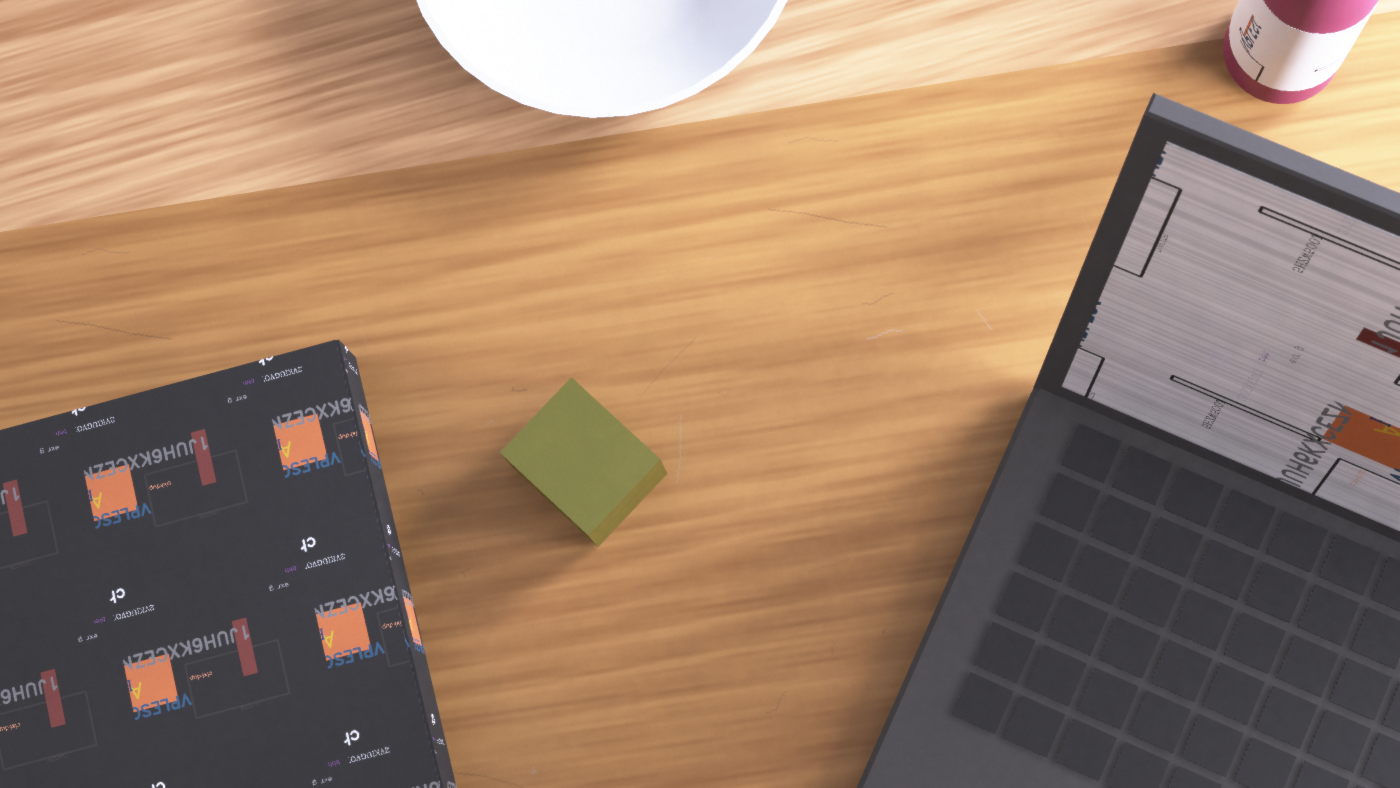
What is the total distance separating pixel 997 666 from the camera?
31.78 inches

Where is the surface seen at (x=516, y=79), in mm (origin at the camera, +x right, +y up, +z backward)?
(-66, 114, -850)

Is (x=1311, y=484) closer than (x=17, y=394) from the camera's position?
Yes

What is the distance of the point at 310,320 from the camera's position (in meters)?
0.861

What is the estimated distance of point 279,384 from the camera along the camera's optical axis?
0.826 m

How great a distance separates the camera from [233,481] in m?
0.820

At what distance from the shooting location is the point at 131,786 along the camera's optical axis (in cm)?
80.2

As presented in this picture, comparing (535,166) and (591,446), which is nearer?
(591,446)

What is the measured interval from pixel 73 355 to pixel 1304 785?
0.463 meters

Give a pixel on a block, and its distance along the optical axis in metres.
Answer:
(584, 462), 0.813 metres

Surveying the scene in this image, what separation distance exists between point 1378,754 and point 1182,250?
0.202 meters

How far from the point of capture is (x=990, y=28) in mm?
867

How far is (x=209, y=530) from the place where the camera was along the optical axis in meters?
0.818

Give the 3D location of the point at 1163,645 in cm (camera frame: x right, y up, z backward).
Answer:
(15.9, -8.6, -80.6)

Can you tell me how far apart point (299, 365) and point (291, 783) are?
0.145 metres

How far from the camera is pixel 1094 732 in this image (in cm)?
80.1

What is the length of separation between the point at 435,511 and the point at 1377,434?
32.6 cm
